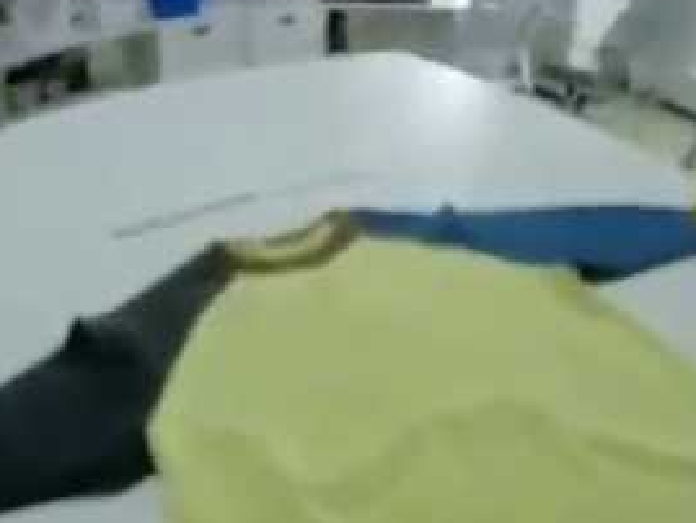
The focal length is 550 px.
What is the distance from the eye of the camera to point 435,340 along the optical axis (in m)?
0.356

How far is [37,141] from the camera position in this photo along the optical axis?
76.6 cm

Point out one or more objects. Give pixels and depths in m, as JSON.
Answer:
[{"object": "grey sleeve", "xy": [29, 431], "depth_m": 0.282}, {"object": "blue sleeve", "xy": [560, 229], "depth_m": 0.499}]

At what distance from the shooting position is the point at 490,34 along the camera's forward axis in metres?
2.390

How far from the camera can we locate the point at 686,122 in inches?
144.36

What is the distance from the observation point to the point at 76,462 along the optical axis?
0.871 ft

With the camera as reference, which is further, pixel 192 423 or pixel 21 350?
pixel 21 350

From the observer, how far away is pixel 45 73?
383.6 centimetres

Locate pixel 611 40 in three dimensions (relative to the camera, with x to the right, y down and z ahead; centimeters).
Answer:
(182.7, -168.8, 343.6)

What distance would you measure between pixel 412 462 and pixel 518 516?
0.063 m

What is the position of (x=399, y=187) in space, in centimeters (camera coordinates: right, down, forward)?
(5.3, -7.8, 57.2)

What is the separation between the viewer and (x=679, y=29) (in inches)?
145.82

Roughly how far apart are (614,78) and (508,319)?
11.322 feet

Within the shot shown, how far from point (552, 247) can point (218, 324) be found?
29.4cm

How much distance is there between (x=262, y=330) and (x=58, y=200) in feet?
1.184

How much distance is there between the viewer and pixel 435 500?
0.824ft

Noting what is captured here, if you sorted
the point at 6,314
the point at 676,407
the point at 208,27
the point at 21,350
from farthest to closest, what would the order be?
the point at 208,27 → the point at 6,314 → the point at 21,350 → the point at 676,407

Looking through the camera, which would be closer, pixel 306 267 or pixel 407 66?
pixel 306 267
